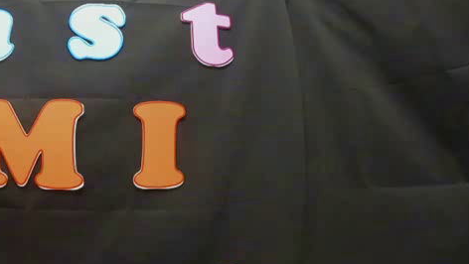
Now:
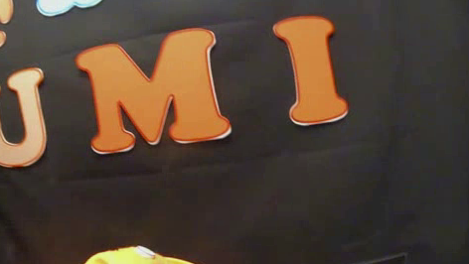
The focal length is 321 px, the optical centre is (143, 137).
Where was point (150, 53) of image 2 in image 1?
[31, 112]
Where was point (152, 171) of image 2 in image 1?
[18, 207]
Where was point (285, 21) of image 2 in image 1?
[145, 103]
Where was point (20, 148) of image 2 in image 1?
out of view
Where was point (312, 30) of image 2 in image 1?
[166, 113]
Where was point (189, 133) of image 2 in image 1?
[50, 182]
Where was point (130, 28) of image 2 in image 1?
[21, 88]
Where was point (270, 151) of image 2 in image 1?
[114, 205]
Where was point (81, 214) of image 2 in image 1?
out of view
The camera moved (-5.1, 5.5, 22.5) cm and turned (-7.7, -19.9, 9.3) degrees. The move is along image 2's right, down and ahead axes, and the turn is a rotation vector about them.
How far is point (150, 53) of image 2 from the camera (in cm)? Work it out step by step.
In image 1: (31, 112)
Lens distortion: too large to triangulate
Estimated depth ≈ 82.2 cm
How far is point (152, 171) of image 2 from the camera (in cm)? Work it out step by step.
In image 1: (18, 207)
Lens distortion: too large to triangulate
Estimated depth ≈ 84.5 cm
